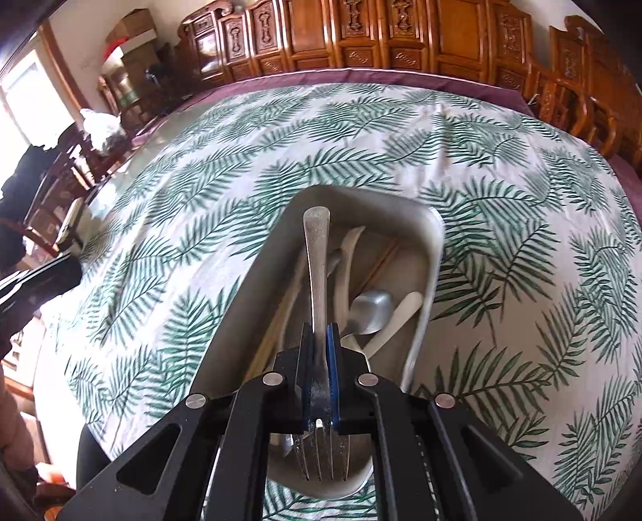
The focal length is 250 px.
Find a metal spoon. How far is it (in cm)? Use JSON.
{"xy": [371, 310], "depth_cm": 18.1}
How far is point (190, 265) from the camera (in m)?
0.26
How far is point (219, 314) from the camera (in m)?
0.22
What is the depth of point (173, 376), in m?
0.19
